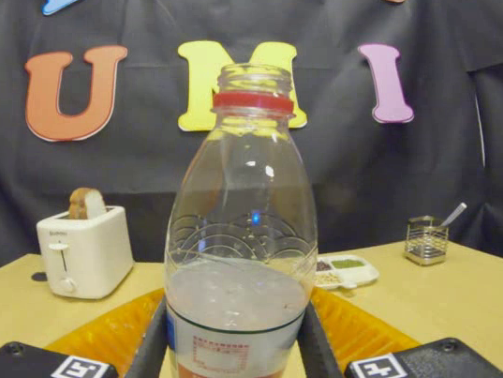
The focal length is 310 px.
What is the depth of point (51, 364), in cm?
6.1
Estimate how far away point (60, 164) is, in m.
0.709
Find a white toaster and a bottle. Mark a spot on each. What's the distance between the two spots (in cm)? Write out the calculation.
White toaster: at (82, 243), depth ≈ 43.5 cm
Bottle: at (241, 246), depth ≈ 10.0 cm
Offset across the image ≈ 25.8 cm
Depth offset = 43.5 - 10.0 = 33.5 cm
Straight-line distance = √(offset across the image² + depth offset²) = √(25.8² + 33.5²) = 42.3 cm
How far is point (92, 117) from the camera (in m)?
0.726
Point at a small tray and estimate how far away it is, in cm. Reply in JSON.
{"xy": [345, 269], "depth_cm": 53.7}
